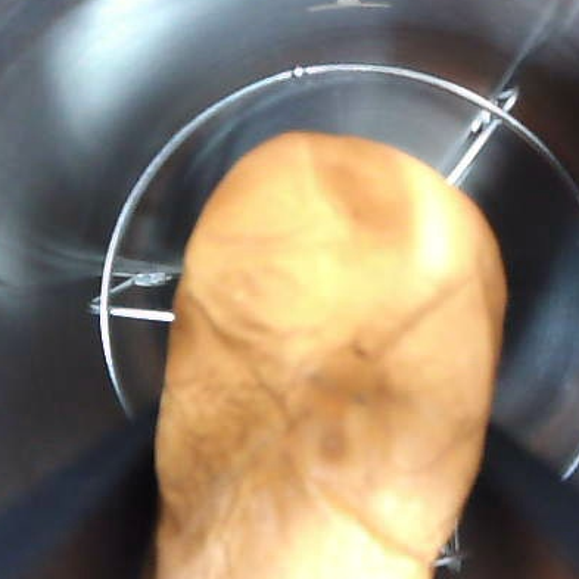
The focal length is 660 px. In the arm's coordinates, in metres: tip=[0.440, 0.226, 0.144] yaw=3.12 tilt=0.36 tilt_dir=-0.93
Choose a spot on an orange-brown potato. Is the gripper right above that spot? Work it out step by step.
Orange-brown potato: pixel (336, 394)
Where the gripper would land: (307, 418)
Error right in the image ~ 0.011 m
Error up in the image ~ 0.014 m
Image right, in the arm's axes = (cos(yaw), sin(yaw)) = (cos(3.12), sin(3.12)) = (-1.000, 0.022)
Image up, in the arm's axes = (-sin(yaw), cos(yaw)) = (-0.022, -1.000)
Move = error right * image right + error up * image up = 0.011 * (-1.000, 0.022) + 0.014 * (-0.022, -1.000) = (-0.011, -0.014) m
Goal = tip + move = (0.440, 0.226) + (-0.011, -0.014) = (0.429, 0.212) m
Length of the move = sqrt((-0.011)**2 + (-0.014)**2) = 0.018 m
Lined up (within 0.02 m)? 0.018 < 0.02, so yes
